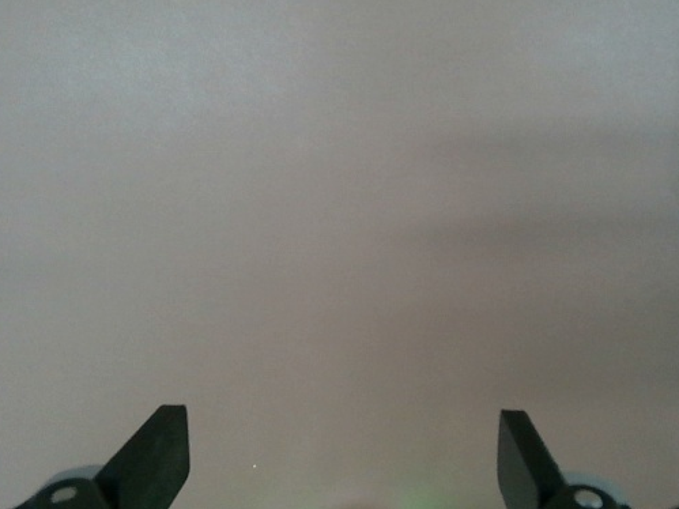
Question: The spot at pixel 60,95 — depth?
Answer: approximately 23.2 inches

Question: The spot at pixel 316,485 — depth?
Answer: approximately 28.4 inches

Question: The spot at pixel 668,291 — depth?
Answer: approximately 25.0 inches

Question: The spot at pixel 0,336 — depth?
Answer: approximately 26.4 inches

